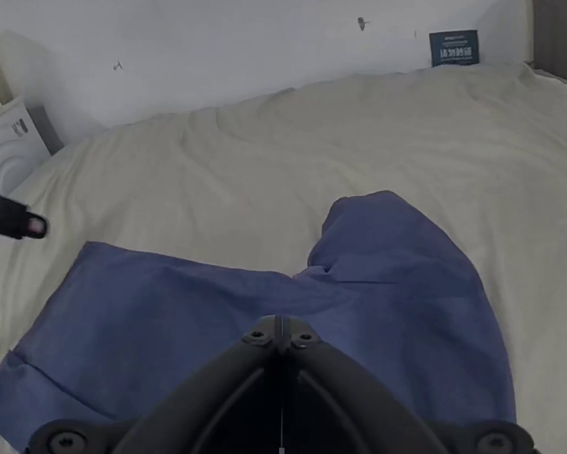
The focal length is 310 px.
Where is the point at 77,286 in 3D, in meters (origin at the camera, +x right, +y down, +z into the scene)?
(-0.328, 0.106, 0.425)

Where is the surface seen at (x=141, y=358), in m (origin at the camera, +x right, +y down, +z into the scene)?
(-0.149, 0.145, 0.295)

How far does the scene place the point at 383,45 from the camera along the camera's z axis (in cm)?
85.2

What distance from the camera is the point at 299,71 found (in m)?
0.96

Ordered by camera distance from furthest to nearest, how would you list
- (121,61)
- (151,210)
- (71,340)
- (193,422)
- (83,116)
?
(83,116) > (121,61) > (151,210) > (71,340) > (193,422)

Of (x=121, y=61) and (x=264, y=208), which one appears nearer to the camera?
(x=264, y=208)

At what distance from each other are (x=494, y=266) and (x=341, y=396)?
315 millimetres

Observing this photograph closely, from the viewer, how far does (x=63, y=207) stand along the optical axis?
0.68 m

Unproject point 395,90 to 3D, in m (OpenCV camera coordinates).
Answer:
(0.297, -0.350, 0.719)

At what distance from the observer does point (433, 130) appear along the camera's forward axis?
52.1 cm

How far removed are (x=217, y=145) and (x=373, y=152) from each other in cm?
37.9

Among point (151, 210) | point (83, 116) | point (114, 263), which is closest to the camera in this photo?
point (114, 263)

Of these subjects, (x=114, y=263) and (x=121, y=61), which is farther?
(x=121, y=61)

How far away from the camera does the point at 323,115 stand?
2.299 feet

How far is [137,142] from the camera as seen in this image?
911mm

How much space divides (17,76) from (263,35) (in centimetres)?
142.6

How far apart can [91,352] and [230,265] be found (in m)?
0.21

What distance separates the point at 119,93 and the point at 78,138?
44.1 cm

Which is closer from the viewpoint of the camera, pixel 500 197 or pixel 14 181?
pixel 500 197

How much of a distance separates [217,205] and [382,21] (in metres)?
0.79

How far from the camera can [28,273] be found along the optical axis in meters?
0.50

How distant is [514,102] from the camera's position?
51.3 centimetres

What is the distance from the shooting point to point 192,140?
79.0 centimetres
